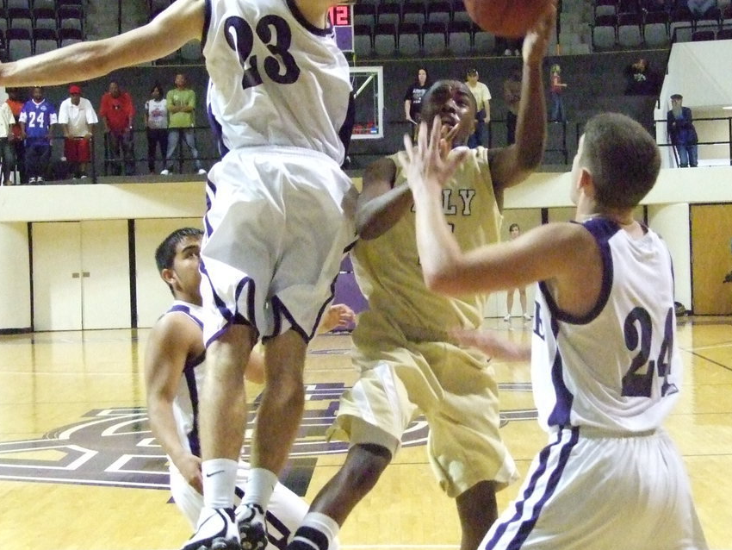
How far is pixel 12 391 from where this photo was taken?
38.8 feet

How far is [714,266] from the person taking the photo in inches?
793

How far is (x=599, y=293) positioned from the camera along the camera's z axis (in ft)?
8.70

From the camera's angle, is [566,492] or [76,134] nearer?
[566,492]

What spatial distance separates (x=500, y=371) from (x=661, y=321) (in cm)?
983

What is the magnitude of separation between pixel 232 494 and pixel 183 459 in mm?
665

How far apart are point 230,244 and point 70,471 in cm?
489

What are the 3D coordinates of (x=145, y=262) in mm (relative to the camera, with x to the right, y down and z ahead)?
(-4309, -245, 21366)

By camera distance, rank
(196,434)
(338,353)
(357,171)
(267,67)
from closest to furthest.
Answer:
1. (267,67)
2. (196,434)
3. (338,353)
4. (357,171)

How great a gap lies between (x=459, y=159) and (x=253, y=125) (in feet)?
2.84

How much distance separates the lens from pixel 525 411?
31.3ft

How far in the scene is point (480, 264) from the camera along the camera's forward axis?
8.53ft

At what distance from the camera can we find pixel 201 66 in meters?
21.3

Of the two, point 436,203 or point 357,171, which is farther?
point 357,171

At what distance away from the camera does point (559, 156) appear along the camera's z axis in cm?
1989

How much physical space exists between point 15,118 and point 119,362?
720cm

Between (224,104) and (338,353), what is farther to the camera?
(338,353)

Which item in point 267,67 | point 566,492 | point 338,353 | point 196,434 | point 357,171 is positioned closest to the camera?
point 566,492

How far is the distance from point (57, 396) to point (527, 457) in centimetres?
582

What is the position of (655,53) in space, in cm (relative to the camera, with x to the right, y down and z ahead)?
(568, -433, 2103)

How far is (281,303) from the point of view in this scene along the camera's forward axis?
10.6 ft

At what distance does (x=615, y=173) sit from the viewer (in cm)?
271

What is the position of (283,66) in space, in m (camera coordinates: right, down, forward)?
(-0.25, -0.63, 3.31)
